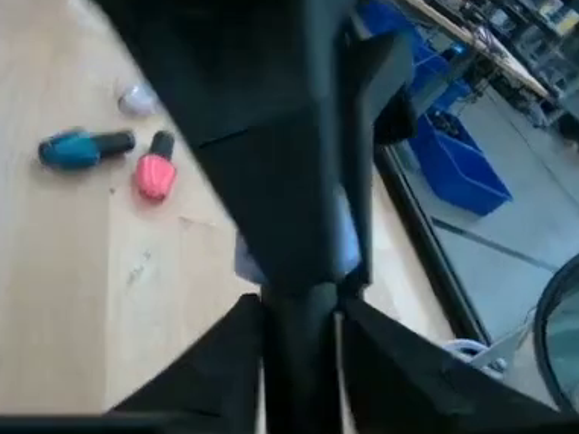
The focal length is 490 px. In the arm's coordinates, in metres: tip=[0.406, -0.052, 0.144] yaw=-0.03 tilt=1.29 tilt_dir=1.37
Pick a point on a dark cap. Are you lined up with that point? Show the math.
Dark cap: at (303, 366)
Spot straight below the gripper: (296, 316)
Gap right in the picture ≈ -0.001 m
Gap up in the picture ≈ -0.015 m
Picture right, in the arm's axes = (cos(yaw), sin(yaw)) = (cos(-0.03), sin(-0.03)) = (1.000, -0.030)
Picture up, in the arm's axes = (-sin(yaw), cos(yaw)) = (0.030, 1.000)
Move = gap right × picture right + gap up × picture up = -0.001 × (1.000, -0.030) + (-0.015) × (0.030, 1.000) = (-0.001, -0.015) m
Goal = tip + move = (0.406, -0.052) + (-0.001, -0.015) = (0.405, -0.067) m
Length of the move = √((-0.001)² + (-0.015)²) = 0.015 m
Lined up (within 0.02 m)? 0.015 < 0.02, so yes
